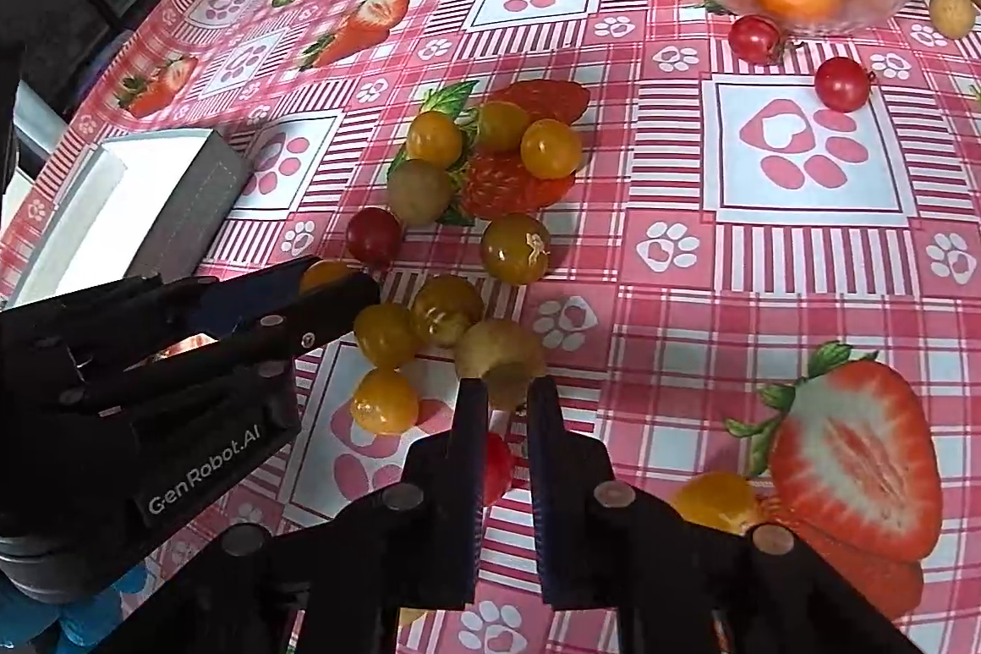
Compared with the red cherry tomato at pixel column 842, row 82, the brown round fruit at pixel column 517, row 242 sits to the left in the photo.
Considering only the image's vertical axis, the way the brown round fruit at pixel column 517, row 242 lies from the red cherry tomato at pixel column 842, row 82 is down.
